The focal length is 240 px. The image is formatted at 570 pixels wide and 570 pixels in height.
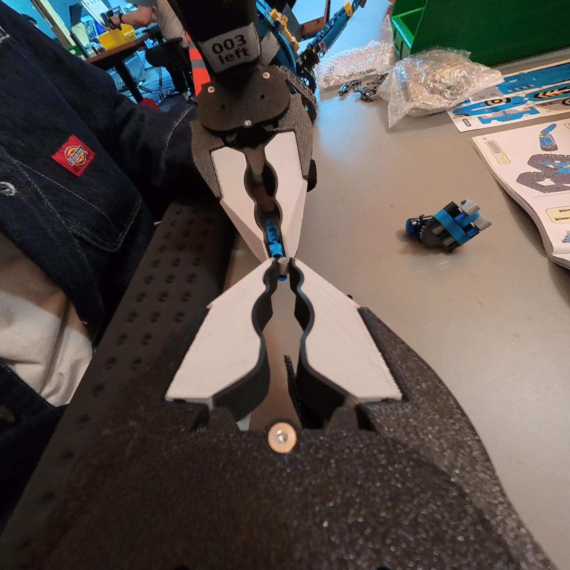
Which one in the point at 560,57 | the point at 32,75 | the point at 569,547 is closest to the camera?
the point at 569,547

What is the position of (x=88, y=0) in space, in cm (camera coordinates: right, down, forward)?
(-205.2, -297.6, 249.8)

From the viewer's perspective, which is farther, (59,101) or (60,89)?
(60,89)

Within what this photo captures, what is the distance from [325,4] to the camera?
965 millimetres

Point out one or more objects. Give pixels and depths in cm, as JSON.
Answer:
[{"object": "denim jacket", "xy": [77, 215], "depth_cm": 21.8}, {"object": "white printed label", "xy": [229, 49], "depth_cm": 16.7}]

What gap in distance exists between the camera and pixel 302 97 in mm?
371

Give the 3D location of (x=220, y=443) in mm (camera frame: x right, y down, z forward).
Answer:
(-14, 34, 51)

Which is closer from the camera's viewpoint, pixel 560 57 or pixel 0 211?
pixel 0 211

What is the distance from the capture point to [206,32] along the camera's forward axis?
0.150 metres

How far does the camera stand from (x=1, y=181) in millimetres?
170

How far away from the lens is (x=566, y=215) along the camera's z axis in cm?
18.9

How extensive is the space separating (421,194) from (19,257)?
0.391 m

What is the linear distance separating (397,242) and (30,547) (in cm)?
33.3

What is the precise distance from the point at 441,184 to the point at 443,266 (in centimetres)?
11.2

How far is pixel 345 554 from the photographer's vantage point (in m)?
0.038

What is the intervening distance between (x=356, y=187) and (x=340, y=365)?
0.272 meters

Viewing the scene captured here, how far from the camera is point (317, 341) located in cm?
8.0

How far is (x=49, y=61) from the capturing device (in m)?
0.255
